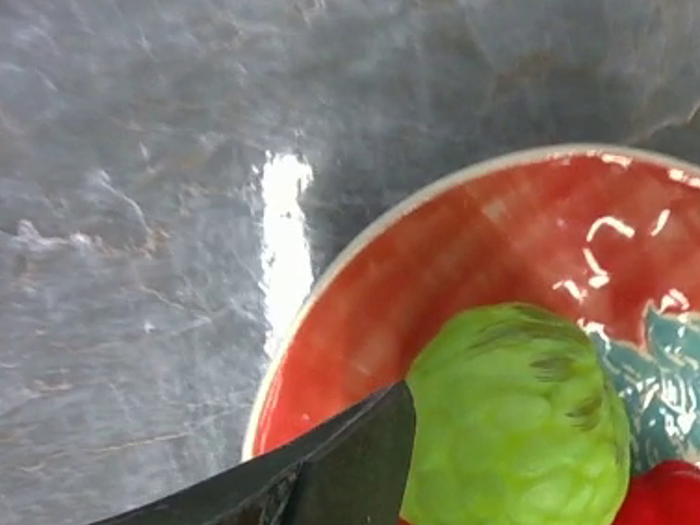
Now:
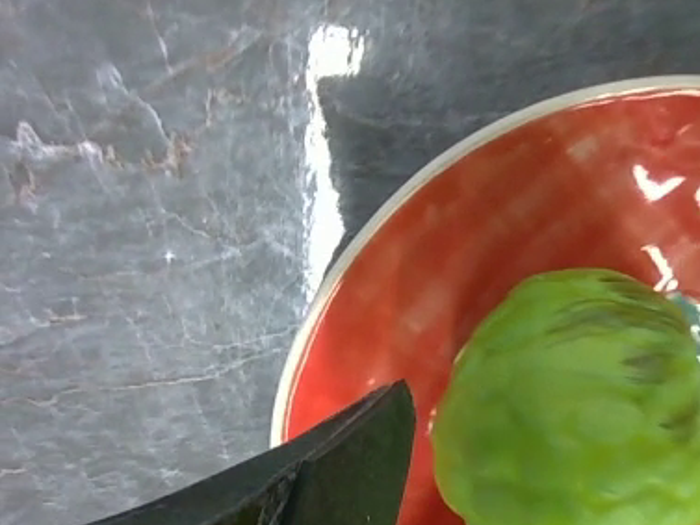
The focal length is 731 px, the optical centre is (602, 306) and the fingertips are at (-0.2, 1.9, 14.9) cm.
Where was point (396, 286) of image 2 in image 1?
[346, 334]
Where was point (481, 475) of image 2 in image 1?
[422, 470]
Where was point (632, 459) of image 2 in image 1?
[544, 442]
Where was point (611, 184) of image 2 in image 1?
[522, 238]
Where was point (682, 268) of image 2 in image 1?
[589, 306]
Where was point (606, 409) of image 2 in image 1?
[519, 402]
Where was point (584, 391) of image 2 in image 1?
[501, 390]
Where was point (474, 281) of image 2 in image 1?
[412, 326]
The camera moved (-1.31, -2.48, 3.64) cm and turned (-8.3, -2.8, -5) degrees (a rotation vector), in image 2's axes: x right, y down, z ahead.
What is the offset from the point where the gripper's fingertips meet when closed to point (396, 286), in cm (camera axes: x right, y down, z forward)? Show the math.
In image 1: (346, 334)
Lens distortion: small
Corrected for the turn = (346, 334) rotated by (8.3, 2.8, 5) degrees = (387, 208)
Shift in y = 208 − 286 = -78 px
Pixels from centre = 208 − 306 = -98 px
Depth = (focal length × move down − pixels from centre × move ahead) ÷ shift = (731 × (-2.48) − (-98) × 3.64) ÷ (-78) = (-1812.88 − (-356.72)) ÷ (-78) = -1456.16 ÷ (-78) = 18.7 cm
Right of the camera = (x − centre x) × depth ÷ focal length = (396 − 602) × 18.7 ÷ 731 = -5.3 cm
Down from the camera = (y − centre y) × depth ÷ focal length = (286 − 306) × 18.7 ÷ 731 = -0.5 cm
Offset = (right, down, depth) − fingertips = (-5.3, -0.5, 18.7) − (-0.2, 1.9, 14.9) = (-5.1, -2.4, 3.8) cm
If I closed now, would that point be between the fingertips? no
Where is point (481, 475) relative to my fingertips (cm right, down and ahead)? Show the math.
In image 1: (422, 470)
Lens distortion: small
Corrected for the turn = (422, 470) rotated by (8.3, 2.8, 5) degrees = (454, 346)
Shift in y = 346 − 475 = -129 px
Pixels from centre = 346 − 306 = 40 px
Depth = (focal length × move down − pixels from centre × move ahead) ÷ shift = (731 × (-2.48) − 40 × 3.64) ÷ (-129) = (-1812.88 − 145.6) ÷ (-129) = -1958.48 ÷ (-129) = 15.2 cm
Right of the camera = (x − centre x) × depth ÷ focal length = (481 − 602) × 15.2 ÷ 731 = -2.5 cm
Down from the camera = (y − centre y) × depth ÷ focal length = (475 − 306) × 15.2 ÷ 731 = 3.5 cm
Offset = (right, down, depth) − fingertips = (-2.5, 3.5, 15.2) − (-0.2, 1.9, 14.9) = (-2.3, 1.6, 0.3) cm
If I closed now, would that point be between the fingertips? maybe
